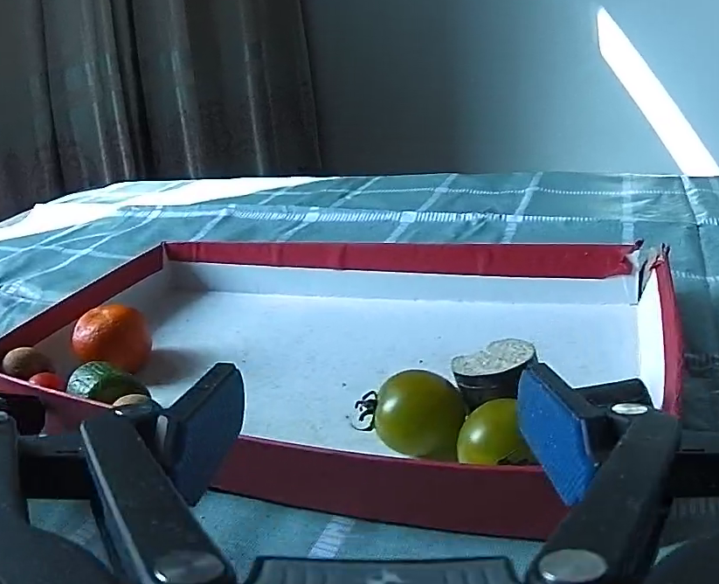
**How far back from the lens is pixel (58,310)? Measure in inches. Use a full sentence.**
In camera coordinates, pixel (58,310) has a depth of 13.8 inches.

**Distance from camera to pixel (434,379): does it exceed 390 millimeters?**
No

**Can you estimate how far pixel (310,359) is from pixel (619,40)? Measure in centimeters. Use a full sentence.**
The segment joining pixel (619,40) and pixel (310,359) has a length of 93.2 centimeters.

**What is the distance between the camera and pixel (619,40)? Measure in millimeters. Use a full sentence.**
In this image, the depth of pixel (619,40) is roughly 996 millimeters.

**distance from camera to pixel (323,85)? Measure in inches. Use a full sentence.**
From where the picture was taken, pixel (323,85) is about 55.5 inches away.

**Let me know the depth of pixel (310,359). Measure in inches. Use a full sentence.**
The range from the camera to pixel (310,359) is 13.2 inches.

